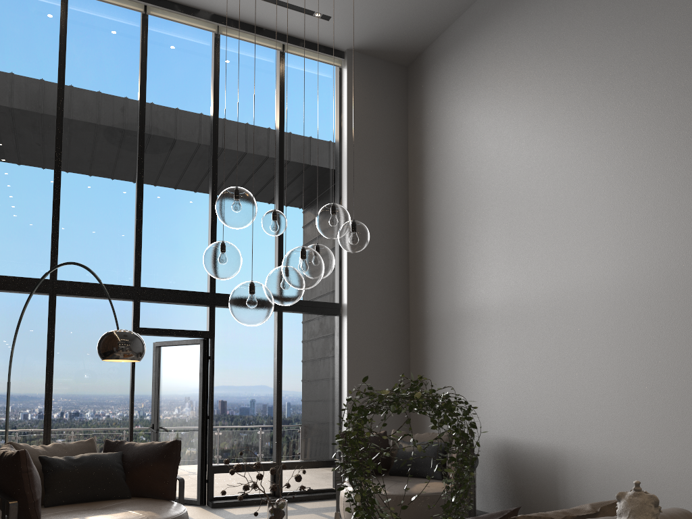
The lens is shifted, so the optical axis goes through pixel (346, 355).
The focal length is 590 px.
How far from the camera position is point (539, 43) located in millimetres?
6049

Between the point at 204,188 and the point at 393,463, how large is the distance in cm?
401

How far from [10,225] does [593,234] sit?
5.88 m

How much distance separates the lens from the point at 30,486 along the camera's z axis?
13.0ft

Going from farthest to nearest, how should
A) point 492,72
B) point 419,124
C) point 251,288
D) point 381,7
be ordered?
point 419,124 > point 381,7 > point 492,72 > point 251,288

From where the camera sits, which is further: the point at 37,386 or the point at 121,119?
the point at 121,119

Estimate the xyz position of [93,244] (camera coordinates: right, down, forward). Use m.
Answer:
(-2.83, -1.25, 6.63)

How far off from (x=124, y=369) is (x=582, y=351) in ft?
15.9

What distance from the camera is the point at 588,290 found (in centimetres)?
537

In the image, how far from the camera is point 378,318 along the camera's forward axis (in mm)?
7879

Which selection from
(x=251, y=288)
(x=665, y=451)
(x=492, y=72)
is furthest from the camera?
(x=492, y=72)

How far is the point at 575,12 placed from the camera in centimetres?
563

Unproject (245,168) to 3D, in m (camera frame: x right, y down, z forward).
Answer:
(-1.27, -2.37, 7.49)

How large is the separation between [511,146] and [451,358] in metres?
2.49

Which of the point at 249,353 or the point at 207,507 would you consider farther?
the point at 249,353

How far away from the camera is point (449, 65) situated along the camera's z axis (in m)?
7.46

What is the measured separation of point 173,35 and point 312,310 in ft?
12.3

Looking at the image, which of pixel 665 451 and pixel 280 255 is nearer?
pixel 665 451

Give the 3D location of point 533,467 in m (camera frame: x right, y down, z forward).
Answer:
(1.88, 1.12, 5.91)

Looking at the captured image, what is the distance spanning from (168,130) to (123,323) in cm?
241

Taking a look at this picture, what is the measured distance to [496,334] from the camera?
21.3 ft

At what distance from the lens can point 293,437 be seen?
752 cm

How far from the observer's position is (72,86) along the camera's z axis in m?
6.66
